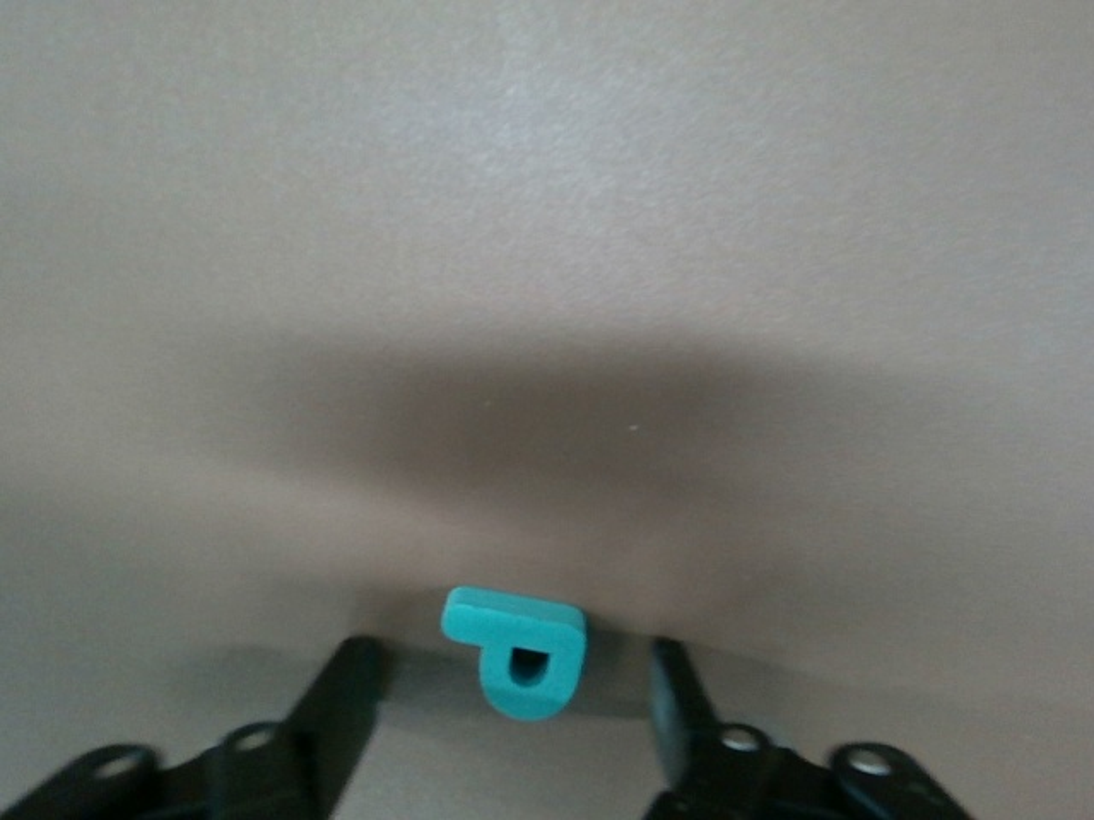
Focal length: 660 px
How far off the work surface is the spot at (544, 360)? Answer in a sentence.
It's 0.0 cm up.
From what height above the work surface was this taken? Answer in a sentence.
The camera is at 13.3 cm.
